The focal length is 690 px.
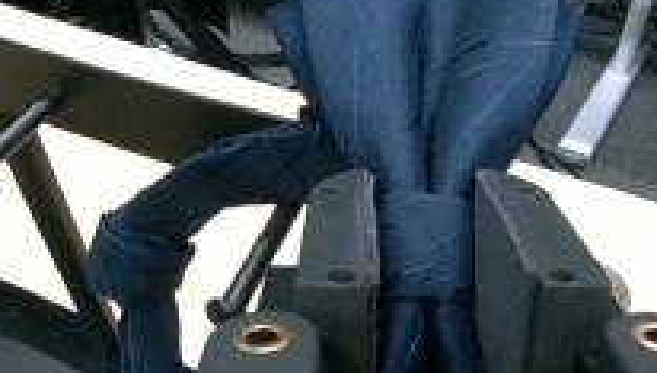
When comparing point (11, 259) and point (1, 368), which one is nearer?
point (1, 368)

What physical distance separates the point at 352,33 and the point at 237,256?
0.268m

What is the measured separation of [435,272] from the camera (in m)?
0.104

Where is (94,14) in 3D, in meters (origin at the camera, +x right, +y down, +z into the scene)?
(-0.497, -0.365, 1.511)

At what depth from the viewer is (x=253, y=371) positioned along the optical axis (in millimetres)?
66

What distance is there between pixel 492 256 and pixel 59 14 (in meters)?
1.512

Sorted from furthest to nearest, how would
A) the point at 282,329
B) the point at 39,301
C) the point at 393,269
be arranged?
the point at 39,301, the point at 393,269, the point at 282,329

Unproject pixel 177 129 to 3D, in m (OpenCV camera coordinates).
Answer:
(-0.034, -0.013, 0.159)

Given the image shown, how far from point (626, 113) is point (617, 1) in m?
0.445

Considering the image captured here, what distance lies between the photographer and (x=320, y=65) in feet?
0.401

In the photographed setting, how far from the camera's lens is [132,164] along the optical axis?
16.98 inches

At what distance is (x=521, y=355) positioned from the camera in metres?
0.080

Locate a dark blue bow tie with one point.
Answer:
(419, 65)

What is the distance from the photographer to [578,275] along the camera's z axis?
7.7 centimetres

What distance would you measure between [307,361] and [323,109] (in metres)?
0.066

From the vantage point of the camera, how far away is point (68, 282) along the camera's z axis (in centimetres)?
24.4

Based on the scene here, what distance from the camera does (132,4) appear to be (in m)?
1.521
